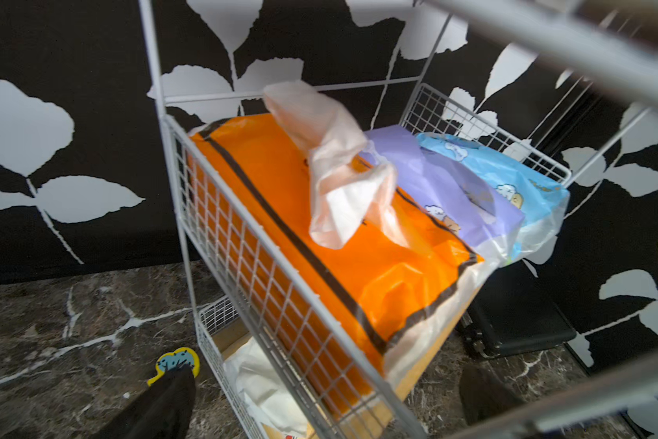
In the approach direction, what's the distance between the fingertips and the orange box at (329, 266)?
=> That'd be 30 millimetres.
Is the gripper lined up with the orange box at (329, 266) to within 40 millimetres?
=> yep
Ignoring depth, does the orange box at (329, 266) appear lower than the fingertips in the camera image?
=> Nope.
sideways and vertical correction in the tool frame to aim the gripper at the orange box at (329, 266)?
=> Shift 1 millimetre to the left and 25 millimetres up.
